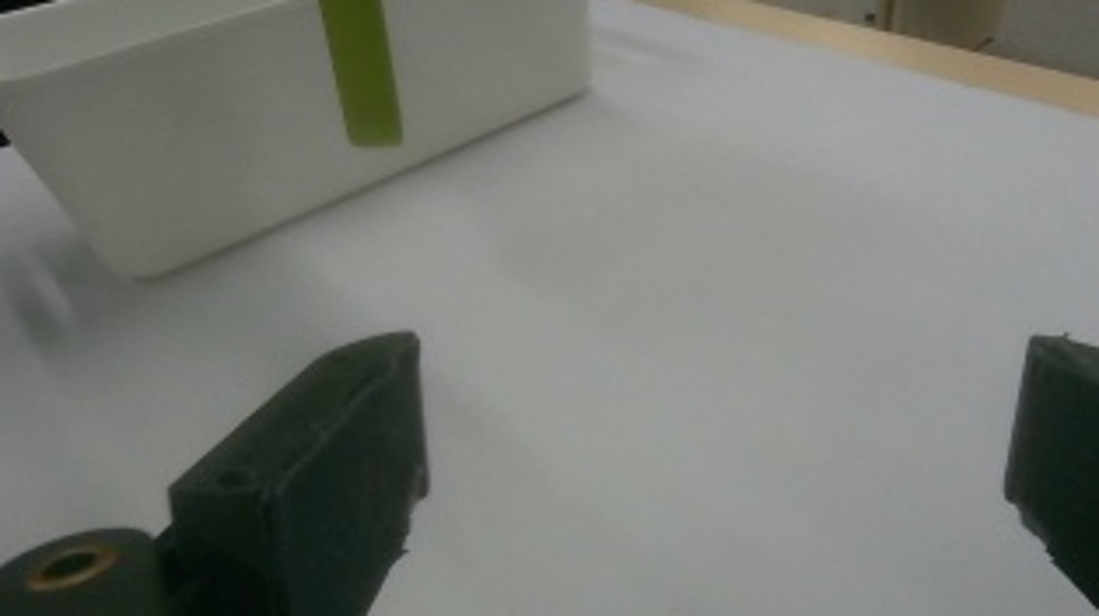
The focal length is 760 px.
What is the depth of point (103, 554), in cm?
6.1
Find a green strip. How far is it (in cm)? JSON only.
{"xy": [348, 22], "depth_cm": 17.9}
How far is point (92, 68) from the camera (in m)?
0.281
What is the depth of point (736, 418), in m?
0.248
